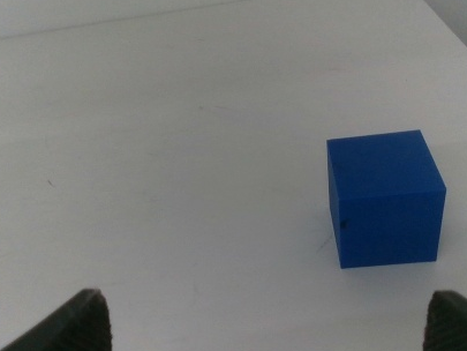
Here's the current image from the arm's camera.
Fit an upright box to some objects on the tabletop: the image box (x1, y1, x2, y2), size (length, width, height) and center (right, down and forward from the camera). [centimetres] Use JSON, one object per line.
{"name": "blue cube", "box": [327, 130, 446, 268], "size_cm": [5.2, 4.6, 5.2], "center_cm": [7.8, 1.5, 27.9]}

